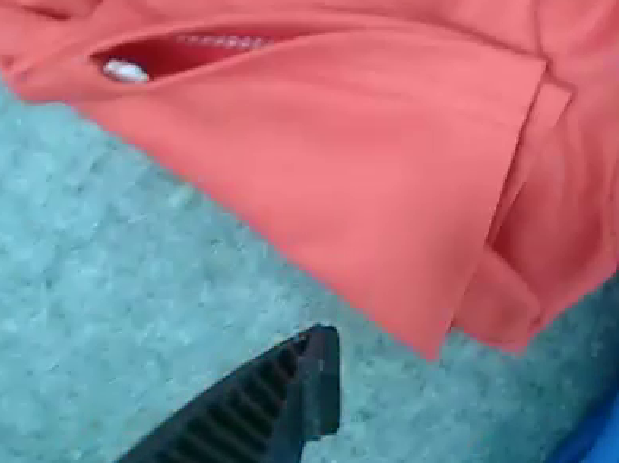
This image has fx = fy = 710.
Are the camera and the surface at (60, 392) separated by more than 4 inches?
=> yes
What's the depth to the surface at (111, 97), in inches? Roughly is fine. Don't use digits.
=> seven inches
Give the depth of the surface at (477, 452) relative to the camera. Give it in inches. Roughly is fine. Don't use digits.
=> nine inches
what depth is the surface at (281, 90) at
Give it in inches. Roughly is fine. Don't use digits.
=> seven inches
